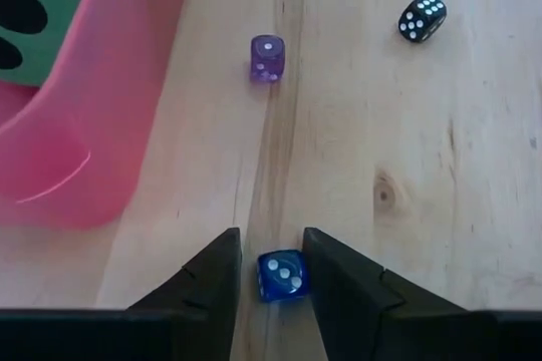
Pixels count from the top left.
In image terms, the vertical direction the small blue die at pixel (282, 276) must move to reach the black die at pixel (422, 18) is up.
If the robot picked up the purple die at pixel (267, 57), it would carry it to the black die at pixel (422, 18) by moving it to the right in the frame.
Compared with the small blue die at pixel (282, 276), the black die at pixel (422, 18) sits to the right in the photo.
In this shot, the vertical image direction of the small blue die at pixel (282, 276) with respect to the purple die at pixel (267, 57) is down.
